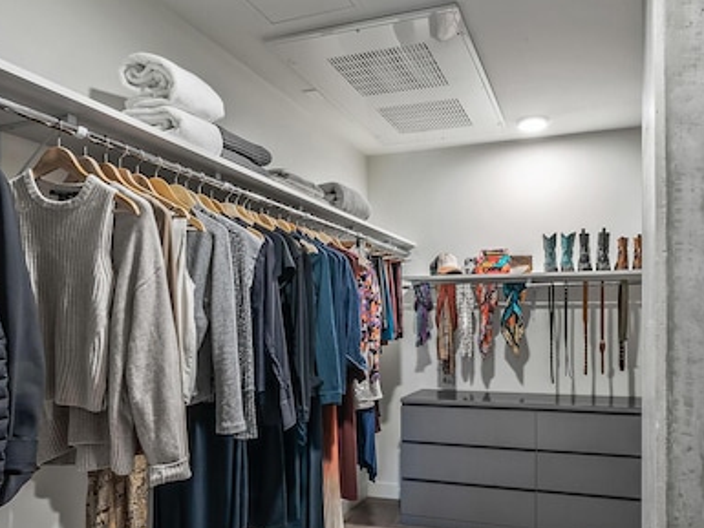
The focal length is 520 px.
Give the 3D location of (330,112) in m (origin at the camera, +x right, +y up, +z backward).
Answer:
(-0.10, 0.90, -3.26)

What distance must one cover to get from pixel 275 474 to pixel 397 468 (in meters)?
2.13

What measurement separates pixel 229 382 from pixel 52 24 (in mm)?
1274

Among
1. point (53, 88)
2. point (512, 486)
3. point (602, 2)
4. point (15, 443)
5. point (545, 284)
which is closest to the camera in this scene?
point (15, 443)

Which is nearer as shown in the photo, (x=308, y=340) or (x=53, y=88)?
(x=53, y=88)

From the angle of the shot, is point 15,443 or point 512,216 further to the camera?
point 512,216

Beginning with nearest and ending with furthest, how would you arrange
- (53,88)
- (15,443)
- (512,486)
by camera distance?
(15,443)
(53,88)
(512,486)

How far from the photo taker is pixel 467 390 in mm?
3620

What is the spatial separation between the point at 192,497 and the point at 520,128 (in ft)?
9.36

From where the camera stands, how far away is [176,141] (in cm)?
171

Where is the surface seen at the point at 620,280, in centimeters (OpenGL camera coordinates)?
(174, -10, -313)

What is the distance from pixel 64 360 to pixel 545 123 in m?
2.95

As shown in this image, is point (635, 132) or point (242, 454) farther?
point (635, 132)

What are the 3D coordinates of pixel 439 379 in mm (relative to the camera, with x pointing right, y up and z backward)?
(662, -854, -3751)

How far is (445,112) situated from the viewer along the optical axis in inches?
121

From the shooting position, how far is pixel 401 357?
3.93 meters

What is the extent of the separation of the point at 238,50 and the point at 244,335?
1.52m

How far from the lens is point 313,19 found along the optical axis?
2.28 meters

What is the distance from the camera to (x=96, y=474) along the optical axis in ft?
5.20

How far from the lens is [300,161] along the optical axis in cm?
321

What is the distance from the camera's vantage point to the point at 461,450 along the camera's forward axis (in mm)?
3080

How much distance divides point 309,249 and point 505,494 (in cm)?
196

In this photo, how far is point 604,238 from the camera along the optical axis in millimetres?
3140
